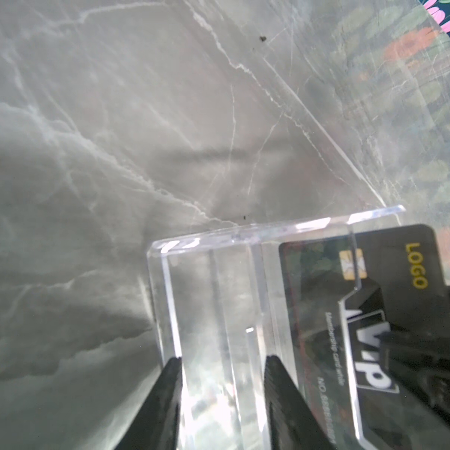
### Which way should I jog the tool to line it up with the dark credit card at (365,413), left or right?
right

